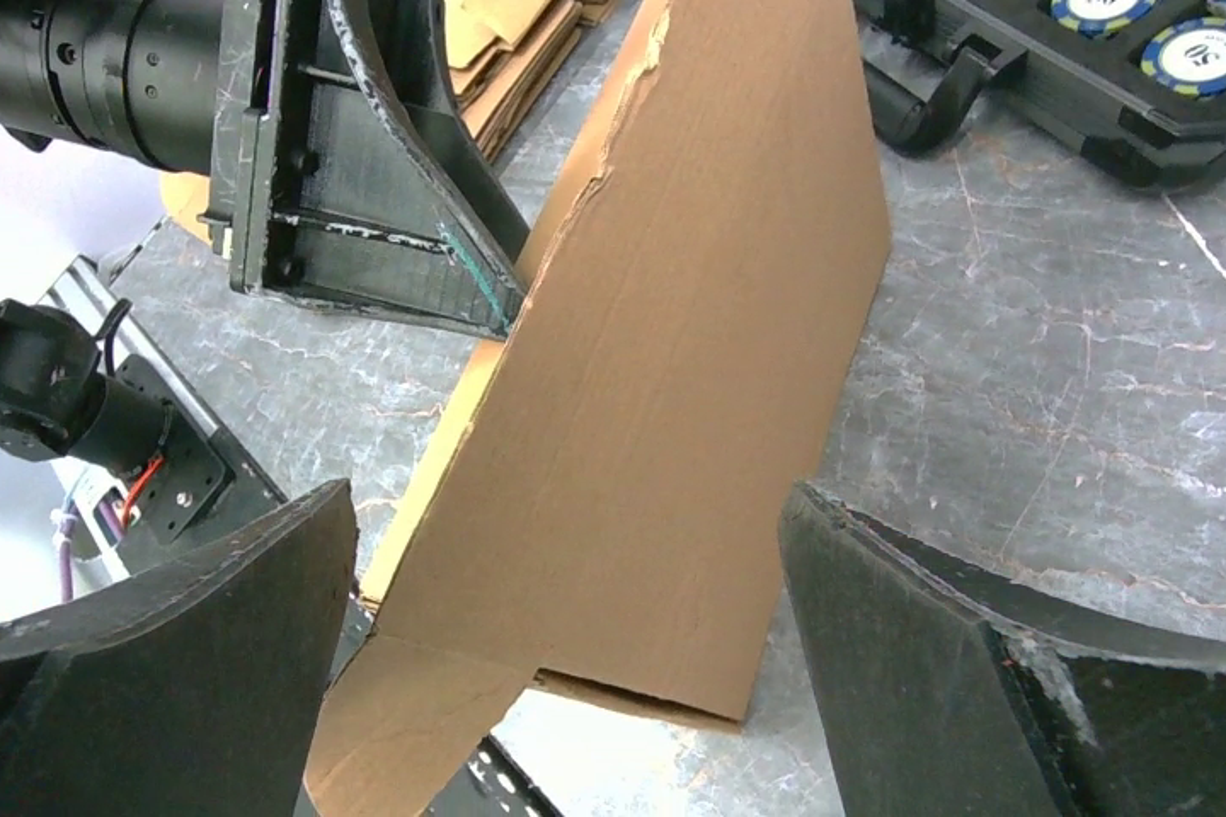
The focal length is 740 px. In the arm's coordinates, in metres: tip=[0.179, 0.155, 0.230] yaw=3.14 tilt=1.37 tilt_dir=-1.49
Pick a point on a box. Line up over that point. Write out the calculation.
Box: at (574, 577)
Spot straight below the gripper: (753, 638)
Gap right in the picture ≈ -0.018 m
Gap up in the picture ≈ -0.005 m, ignoring height (the point only appears above the landing spot because of the viewpoint)
Picture right, in the arm's axes = (cos(yaw), sin(yaw)) = (cos(3.14), sin(3.14)) = (-1.000, 0.002)
Picture up, in the arm's axes = (-sin(yaw), cos(yaw)) = (-0.002, -1.000)
Move = gap right × picture right + gap up × picture up = -0.018 × (-1.000, 0.002) + (-0.005) × (-0.002, -1.000) = (0.018, 0.005) m
Target = tip + move = (0.179, 0.155) + (0.018, 0.005) = (0.197, 0.160) m
Distance to move = √(0.018² + 0.005²) = 0.019 m
Lined up to begin with (within 0.02 m)? 0.019 < 0.02, so yes
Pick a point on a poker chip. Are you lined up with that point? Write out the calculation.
Poker chip: at (1206, 51)
Spot straight below the gripper: (753, 638)
Gap right in the picture ≈ 0.219 m
Gap up in the picture ≈ 0.220 m
Picture right, in the arm's axes = (cos(yaw), sin(yaw)) = (cos(3.14), sin(3.14)) = (-1.000, 0.002)
Picture up, in the arm's axes = (-sin(yaw), cos(yaw)) = (-0.002, -1.000)
Move = gap right × picture right + gap up × picture up = 0.219 × (-1.000, 0.002) + 0.220 × (-0.002, -1.000) = (-0.219, -0.220) m
Target = tip + move = (0.179, 0.155) + (-0.219, -0.220) = (-0.040, -0.065) m
Distance to move = √((-0.219)² + (-0.220)²) = 0.310 m
Lined up (within 0.02 m)? 0.310 ≥ 0.02, so no
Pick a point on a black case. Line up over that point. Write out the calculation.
Black case: at (1165, 140)
Spot straight below the gripper: (753, 638)
Gap right in the picture ≈ 0.194 m
Gap up in the picture ≈ 0.182 m
Picture right, in the arm's axes = (cos(yaw), sin(yaw)) = (cos(3.14), sin(3.14)) = (-1.000, 0.002)
Picture up, in the arm's axes = (-sin(yaw), cos(yaw)) = (-0.002, -1.000)
Move = gap right × picture right + gap up × picture up = 0.194 × (-1.000, 0.002) + 0.182 × (-0.002, -1.000) = (-0.194, -0.182) m
Target = tip + move = (0.179, 0.155) + (-0.194, -0.182) = (-0.015, -0.027) m
Distance to move = √((-0.194)² + (-0.182)²) = 0.266 m
Lined up to begin with (within 0.02 m)? 0.266 ≥ 0.02, so no
